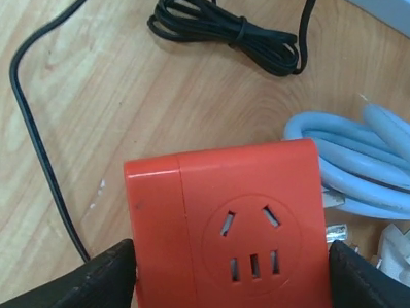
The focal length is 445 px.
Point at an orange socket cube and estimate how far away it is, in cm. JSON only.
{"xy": [223, 220], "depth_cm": 12.3}
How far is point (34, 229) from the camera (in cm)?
17.3
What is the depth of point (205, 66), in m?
0.184
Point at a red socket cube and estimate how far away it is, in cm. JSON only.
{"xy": [229, 247], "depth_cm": 12.5}
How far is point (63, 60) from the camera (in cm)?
17.1
